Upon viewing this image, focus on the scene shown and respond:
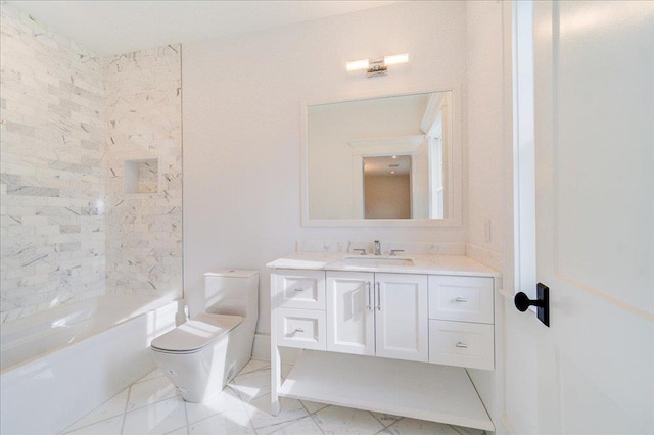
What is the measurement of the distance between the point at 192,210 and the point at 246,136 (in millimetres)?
823

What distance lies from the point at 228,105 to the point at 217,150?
1.30ft

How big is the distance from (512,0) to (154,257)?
300cm

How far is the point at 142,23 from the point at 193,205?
1523 mm

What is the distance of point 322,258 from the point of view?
6.00ft

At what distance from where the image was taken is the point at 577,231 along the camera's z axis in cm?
63

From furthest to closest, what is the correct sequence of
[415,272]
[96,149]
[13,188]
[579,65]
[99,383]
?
[96,149] > [13,188] > [99,383] > [415,272] > [579,65]

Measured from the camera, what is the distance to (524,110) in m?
1.11

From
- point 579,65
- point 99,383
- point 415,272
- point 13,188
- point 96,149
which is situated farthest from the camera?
point 96,149

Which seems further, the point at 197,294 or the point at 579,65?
the point at 197,294

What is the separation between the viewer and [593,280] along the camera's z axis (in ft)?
1.91

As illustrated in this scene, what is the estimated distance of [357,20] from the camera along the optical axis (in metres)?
2.03

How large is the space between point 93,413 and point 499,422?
2271 millimetres

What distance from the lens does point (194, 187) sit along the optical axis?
2.38m

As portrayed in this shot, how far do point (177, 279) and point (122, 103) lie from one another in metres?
1.77

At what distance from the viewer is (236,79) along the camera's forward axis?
2.29m

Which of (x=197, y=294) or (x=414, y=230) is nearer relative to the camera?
(x=414, y=230)

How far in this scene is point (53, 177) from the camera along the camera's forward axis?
223 cm

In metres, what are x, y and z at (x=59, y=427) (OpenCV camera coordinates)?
(-1.45, 1.14, 1.46)

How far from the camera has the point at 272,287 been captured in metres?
1.61

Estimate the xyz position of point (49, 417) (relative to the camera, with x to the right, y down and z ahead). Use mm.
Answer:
(-1468, 1057, 1419)

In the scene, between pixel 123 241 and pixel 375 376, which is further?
pixel 123 241

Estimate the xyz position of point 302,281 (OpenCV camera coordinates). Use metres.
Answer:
(-0.14, 0.38, 1.58)
